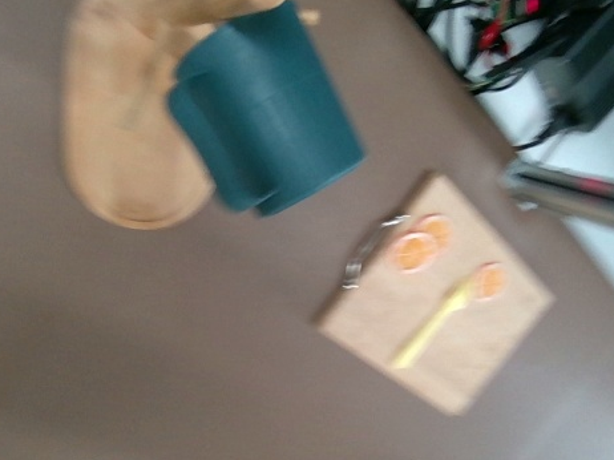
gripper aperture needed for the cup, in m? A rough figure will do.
0.08
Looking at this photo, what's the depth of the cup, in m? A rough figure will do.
0.27
